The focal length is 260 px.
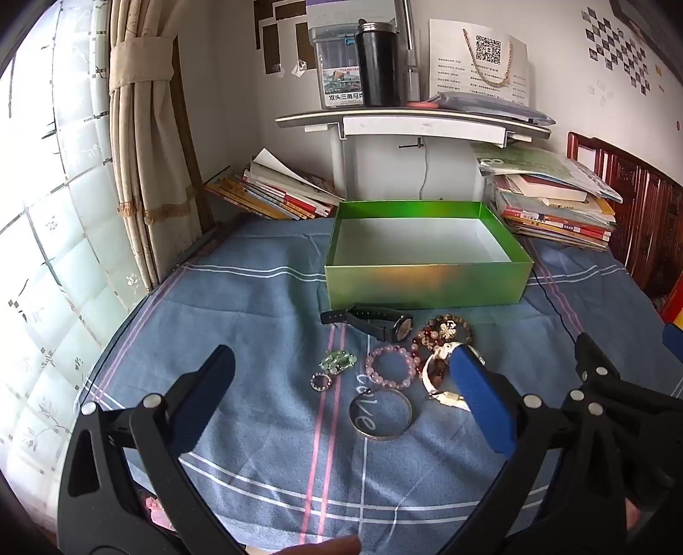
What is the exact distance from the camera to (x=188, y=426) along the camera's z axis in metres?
0.06

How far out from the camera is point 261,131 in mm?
601

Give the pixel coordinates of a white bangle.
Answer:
(432,391)

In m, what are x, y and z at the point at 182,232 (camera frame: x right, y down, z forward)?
(-0.324, -0.079, 0.463)

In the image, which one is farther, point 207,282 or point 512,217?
point 512,217

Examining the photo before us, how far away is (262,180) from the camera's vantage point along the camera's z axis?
1.566ft

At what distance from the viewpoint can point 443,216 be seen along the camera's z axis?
0.46m

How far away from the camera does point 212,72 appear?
0.48 metres

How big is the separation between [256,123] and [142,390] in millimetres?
647

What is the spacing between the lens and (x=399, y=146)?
54.7cm

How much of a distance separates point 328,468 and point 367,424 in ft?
0.19

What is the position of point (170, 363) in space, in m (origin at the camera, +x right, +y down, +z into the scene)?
(-0.226, 0.121, 0.279)

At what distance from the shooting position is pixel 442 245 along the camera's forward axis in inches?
17.70

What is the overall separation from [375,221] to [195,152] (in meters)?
0.44

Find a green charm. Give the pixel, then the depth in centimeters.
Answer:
(337, 361), 26.5 centimeters

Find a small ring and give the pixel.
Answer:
(313, 380)

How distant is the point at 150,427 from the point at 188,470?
8.36 inches

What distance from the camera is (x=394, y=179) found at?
25.54 inches

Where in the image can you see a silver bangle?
(379, 435)

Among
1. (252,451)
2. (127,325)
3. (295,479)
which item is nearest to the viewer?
(295,479)

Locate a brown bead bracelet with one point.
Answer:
[446,328]

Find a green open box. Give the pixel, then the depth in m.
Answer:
(427, 282), 0.305 m

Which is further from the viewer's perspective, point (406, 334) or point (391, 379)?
point (406, 334)
